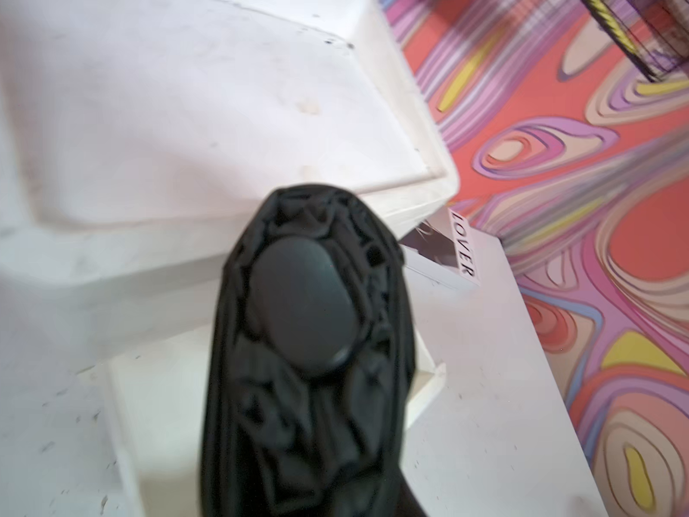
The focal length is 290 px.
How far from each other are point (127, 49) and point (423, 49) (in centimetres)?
45.2

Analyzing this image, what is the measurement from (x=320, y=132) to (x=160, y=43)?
0.326 ft

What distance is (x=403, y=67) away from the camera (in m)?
0.255

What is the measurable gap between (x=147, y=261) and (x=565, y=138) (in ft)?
2.531

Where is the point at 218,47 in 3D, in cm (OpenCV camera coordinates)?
(-7.9, -12.4, 17.2)

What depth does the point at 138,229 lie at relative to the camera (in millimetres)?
94

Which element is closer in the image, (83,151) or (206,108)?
(83,151)

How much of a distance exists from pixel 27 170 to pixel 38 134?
0.017 m

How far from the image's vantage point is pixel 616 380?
25.06 inches

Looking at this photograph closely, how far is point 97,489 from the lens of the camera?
0.729 feet

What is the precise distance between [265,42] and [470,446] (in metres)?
0.544

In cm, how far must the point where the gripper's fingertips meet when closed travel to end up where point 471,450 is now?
46.6

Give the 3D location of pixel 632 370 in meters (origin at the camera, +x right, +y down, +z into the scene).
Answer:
(0.559, 0.205, 0.621)

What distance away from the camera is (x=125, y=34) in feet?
0.447

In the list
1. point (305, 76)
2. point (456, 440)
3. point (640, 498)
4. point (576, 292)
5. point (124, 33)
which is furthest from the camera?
point (576, 292)

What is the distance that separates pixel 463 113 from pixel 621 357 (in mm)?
561

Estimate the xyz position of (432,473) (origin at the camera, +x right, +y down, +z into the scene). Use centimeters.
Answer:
(11.4, 26.8, 40.1)

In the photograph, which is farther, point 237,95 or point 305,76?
point 305,76

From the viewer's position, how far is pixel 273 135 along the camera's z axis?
0.164 m

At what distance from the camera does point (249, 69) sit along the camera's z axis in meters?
0.179

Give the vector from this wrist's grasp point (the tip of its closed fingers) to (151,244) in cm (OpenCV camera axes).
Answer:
(-5.9, -5.4, -0.1)

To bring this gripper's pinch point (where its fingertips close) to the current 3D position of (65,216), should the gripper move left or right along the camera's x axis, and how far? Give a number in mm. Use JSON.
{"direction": "left", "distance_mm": 84}

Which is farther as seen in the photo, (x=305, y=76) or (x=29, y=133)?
(x=305, y=76)

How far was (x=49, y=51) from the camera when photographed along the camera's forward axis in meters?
0.110

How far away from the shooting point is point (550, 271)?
785 mm

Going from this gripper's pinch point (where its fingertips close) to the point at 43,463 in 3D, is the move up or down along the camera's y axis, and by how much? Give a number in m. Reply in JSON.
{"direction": "down", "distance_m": 0.104}

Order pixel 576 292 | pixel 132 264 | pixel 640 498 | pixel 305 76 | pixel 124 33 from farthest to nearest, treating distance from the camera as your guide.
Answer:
pixel 576 292 > pixel 640 498 > pixel 305 76 > pixel 124 33 > pixel 132 264
